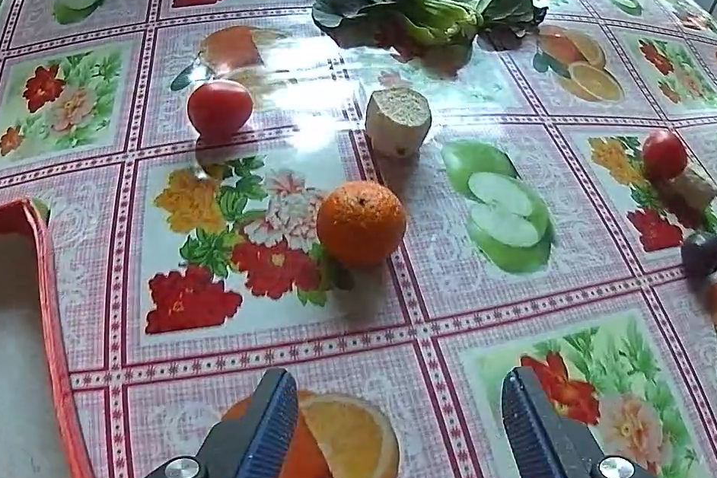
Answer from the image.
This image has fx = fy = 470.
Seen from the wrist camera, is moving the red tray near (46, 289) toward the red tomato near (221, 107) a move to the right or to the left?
Right.

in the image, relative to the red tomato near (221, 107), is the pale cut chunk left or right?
Right.

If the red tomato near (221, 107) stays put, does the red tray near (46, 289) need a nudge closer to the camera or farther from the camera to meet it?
Farther.

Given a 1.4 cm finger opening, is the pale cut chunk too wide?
Yes.

